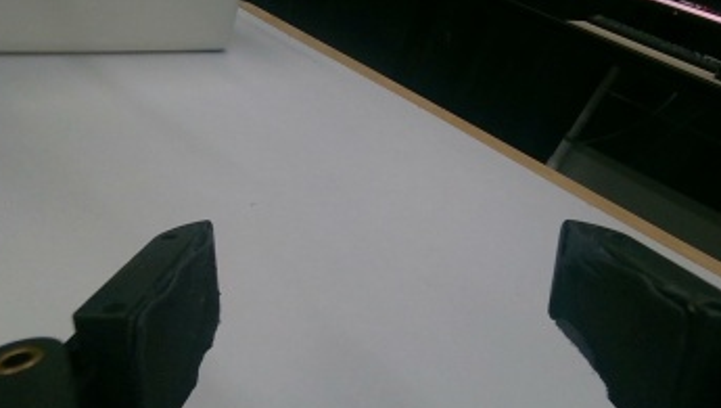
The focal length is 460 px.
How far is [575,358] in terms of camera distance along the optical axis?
248 millimetres

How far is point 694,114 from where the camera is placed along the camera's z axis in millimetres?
1513

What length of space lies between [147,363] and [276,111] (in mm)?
339

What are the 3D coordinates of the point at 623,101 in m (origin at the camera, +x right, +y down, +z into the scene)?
(0.886, -0.344, 1.567)

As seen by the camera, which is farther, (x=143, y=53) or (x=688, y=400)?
(x=143, y=53)

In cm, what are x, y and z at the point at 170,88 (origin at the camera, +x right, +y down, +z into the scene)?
(-15.1, -9.1, 35.7)

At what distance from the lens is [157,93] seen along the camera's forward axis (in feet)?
1.14

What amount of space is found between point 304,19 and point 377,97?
1.21 metres

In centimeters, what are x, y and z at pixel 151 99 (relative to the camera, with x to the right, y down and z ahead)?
(-15.6, -7.8, 33.5)

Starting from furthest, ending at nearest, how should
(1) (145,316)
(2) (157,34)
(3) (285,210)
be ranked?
(2) (157,34) > (3) (285,210) > (1) (145,316)

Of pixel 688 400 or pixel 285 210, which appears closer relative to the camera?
pixel 688 400

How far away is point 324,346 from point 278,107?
24.7 cm

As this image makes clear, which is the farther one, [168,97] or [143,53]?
[143,53]

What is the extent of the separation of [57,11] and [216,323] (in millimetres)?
340

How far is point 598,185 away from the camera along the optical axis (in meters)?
1.64

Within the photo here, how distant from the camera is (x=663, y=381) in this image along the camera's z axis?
7.0 cm

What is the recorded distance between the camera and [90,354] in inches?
2.42

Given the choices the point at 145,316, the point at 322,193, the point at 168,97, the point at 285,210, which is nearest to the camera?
the point at 145,316

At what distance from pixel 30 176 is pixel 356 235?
179 millimetres

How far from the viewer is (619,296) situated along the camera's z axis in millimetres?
79

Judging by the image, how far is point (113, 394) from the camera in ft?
0.21

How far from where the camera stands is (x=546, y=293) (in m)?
0.29

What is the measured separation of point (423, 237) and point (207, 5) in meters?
0.29
